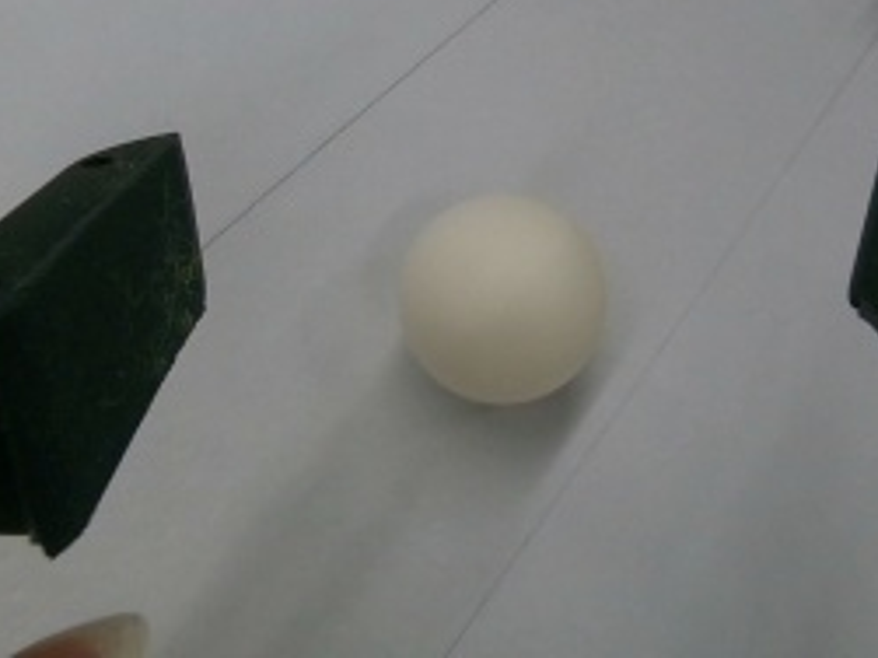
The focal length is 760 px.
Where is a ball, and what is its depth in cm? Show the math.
Location: (501, 271)
Edges: (503, 197), (503, 404)
Size in the image = 404 − 197 = 207 px
Physical size ≈ 3.9 cm
Distance from the camera = focal length × physical size / size in the image = 760 × 3.9 / 207 = 14.3 cm
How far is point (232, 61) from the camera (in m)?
0.19
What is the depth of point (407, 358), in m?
0.16
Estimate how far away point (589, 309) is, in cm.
14.0
